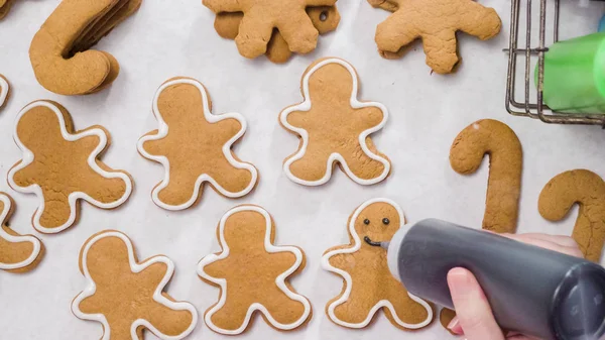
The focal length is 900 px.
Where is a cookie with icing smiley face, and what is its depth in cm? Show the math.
Pixel: (372, 272)
Edges: (362, 204), (393, 325)
Size in the image = √((393 − 362)² + (325 − 204)²) = 125 px
Physical size ≈ 8.1 cm
Depth = focal length × physical size ÷ size in the image = 900 × 8.1 ÷ 125 = 58.3 cm
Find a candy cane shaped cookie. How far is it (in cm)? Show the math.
Pixel: (498, 170)
Edges: (478, 121), (511, 232)
Size in the image = √((511 − 478)² + (232 − 121)²) = 116 px
Physical size ≈ 7.4 cm
Depth = focal length × physical size ÷ size in the image = 900 × 7.4 ÷ 116 = 57.4 cm
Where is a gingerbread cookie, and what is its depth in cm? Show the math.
Pixel: (63, 166)
Edges: (24, 108), (102, 208)
Size in the image = √((102 − 24)² + (208 − 108)²) = 127 px
Physical size ≈ 8.4 cm
Depth = focal length × physical size ÷ size in the image = 900 × 8.4 ÷ 127 = 59.5 cm
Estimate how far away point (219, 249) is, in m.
0.60
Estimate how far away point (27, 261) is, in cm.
60.2
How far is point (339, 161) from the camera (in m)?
0.59
